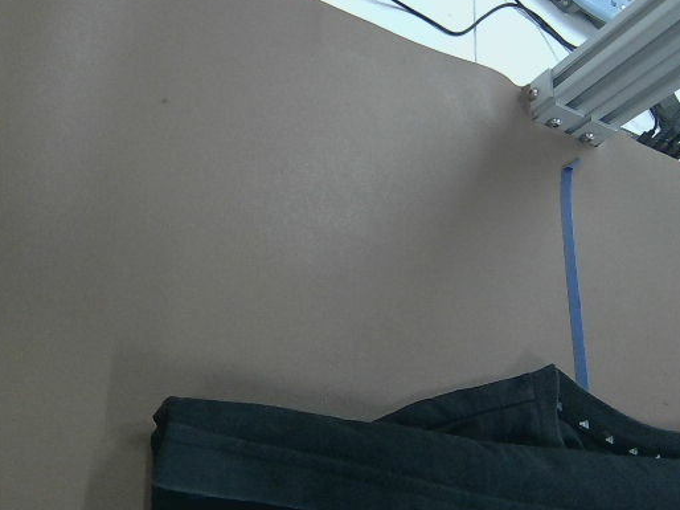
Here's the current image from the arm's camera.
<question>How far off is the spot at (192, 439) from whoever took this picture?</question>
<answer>Around 25.1 cm.</answer>
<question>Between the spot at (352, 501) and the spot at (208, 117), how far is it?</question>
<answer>I'd say 20.5 cm.</answer>
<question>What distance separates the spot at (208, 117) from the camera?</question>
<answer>32.8 cm or so.</answer>
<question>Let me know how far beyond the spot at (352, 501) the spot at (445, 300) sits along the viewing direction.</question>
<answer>8.3 cm.</answer>
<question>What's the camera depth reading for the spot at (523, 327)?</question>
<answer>The camera is 37.4 cm from the spot at (523, 327).</answer>
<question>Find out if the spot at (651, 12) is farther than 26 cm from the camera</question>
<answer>yes</answer>
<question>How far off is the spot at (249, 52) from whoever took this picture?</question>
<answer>Estimated at 35.7 cm.</answer>
